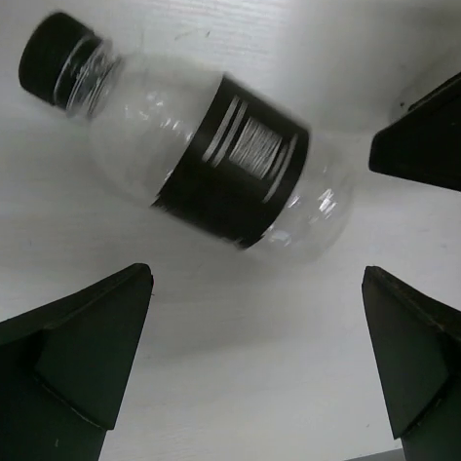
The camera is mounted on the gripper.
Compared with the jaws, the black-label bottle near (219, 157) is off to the left.
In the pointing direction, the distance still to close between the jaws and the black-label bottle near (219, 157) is 24 mm.
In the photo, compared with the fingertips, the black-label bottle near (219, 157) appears higher.
